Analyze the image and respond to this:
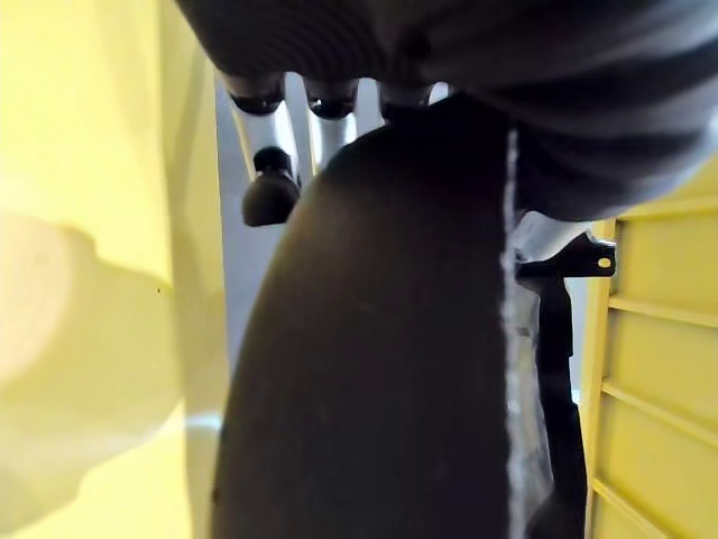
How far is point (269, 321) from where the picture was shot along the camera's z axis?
0.069 meters

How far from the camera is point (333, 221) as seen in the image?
0.233ft

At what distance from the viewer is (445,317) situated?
55 millimetres

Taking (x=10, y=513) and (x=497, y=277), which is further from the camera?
(x=10, y=513)

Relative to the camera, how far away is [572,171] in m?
0.062

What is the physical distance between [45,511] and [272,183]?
0.195 metres

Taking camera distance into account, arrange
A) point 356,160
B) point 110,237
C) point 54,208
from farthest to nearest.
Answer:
point 110,237
point 54,208
point 356,160

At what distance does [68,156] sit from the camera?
19.4 centimetres

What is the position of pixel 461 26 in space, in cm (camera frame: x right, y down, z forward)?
(1.2, -3.4, 4.5)

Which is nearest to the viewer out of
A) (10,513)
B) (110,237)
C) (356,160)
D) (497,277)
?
(497,277)

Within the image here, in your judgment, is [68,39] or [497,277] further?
[68,39]

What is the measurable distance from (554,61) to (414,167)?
0.087 feet

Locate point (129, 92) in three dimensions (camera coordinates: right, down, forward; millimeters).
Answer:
(-174, -145, 261)

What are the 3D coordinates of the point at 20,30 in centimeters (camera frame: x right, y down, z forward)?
(-15.7, -11.8, 15.5)

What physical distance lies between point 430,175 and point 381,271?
20mm

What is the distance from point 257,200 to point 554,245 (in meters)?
0.094

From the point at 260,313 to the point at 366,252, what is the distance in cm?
2.5

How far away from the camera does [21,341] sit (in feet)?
0.524

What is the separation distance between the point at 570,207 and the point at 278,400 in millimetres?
65

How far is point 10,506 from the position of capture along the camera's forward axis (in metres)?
0.147

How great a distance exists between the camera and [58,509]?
17.6 centimetres

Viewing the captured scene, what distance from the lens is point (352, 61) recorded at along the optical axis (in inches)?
2.34

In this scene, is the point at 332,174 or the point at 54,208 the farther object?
the point at 54,208
